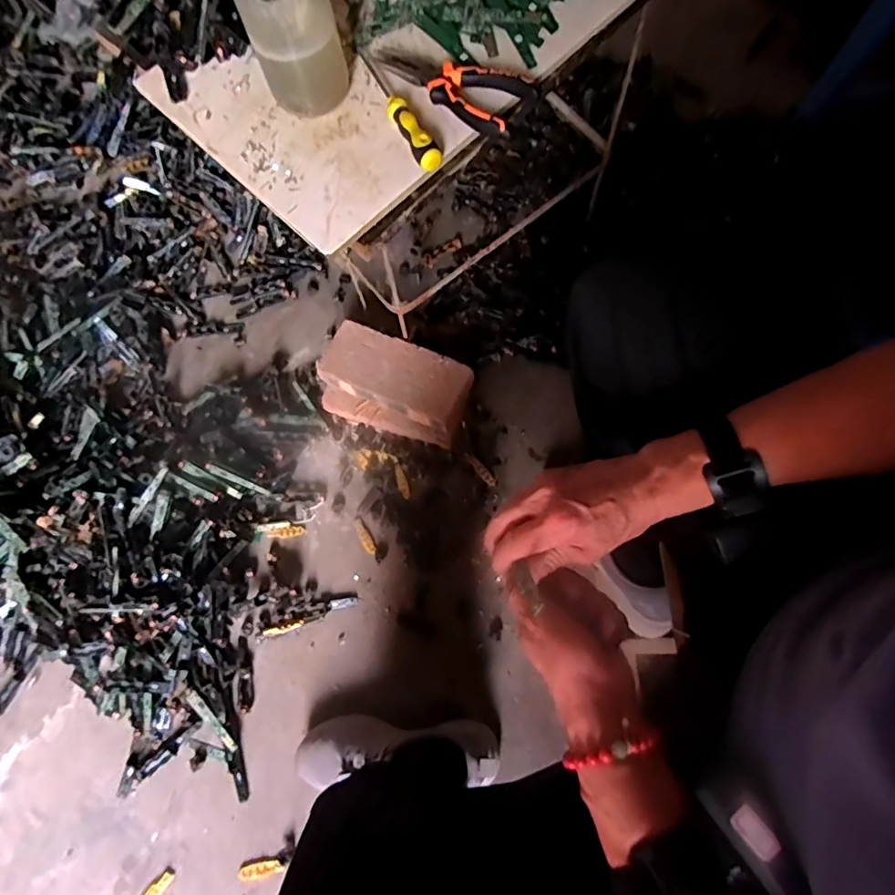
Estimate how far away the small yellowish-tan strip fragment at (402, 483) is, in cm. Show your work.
Edges: (396, 462), (407, 499)
Physical size across the line of sight: about 6.3 cm
Apparent size = sqrt((407 - 396)^2 + (499 - 462)^2) = 39 px
Focal length: about 540 px
Depth = focal length * physical size / apparent size = 540 * 6.3 / 39 = 87.2 cm
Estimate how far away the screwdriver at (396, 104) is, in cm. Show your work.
Edges: (361, 51), (436, 170)
Physical size across the line of sight: about 12.8 cm
Apparent size = sqrt((436 - 361)^2 + (170 - 51)^2) = 141 px
Depth = focal length * physical size / apparent size = 540 * 12.8 / 141 = 49.0 cm
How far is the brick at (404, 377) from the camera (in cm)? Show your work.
Edges: (317, 362), (463, 417)
Physical size across the line of sight: about 24.5 cm
Apparent size = sqrt((463 - 317)^2 + (417 - 362)^2) = 156 px
Depth = focal length * physical size / apparent size = 540 * 24.5 / 156 = 84.8 cm
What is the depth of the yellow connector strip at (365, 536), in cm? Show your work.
Edges: (355, 518), (375, 556)
Physical size across the line of sight: about 6.8 cm
Apparent size = sqrt((375 - 355)^2 + (556 - 518)^2) = 43 px
Depth = focal length * physical size / apparent size = 540 * 6.8 / 43 = 85.4 cm
